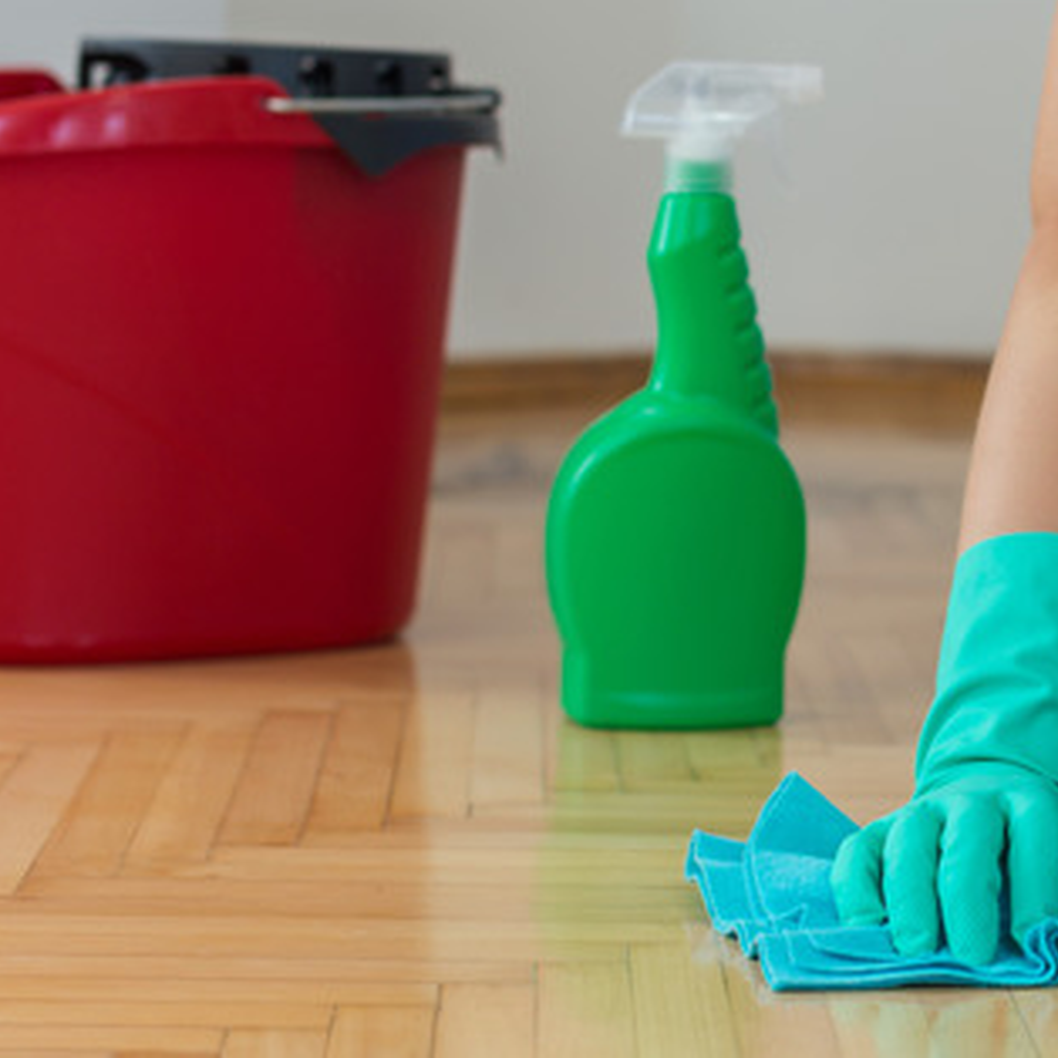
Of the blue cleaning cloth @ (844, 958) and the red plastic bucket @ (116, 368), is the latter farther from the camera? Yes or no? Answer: yes
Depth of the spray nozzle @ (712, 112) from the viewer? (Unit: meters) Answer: about 1.801 meters
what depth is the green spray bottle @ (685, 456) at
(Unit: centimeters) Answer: about 177.4 centimeters
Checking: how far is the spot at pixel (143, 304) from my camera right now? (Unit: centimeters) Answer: about 186.3 centimeters
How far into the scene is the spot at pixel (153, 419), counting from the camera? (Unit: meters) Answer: about 1.872 meters
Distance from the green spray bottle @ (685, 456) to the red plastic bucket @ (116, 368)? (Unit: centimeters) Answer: about 28.2 centimeters
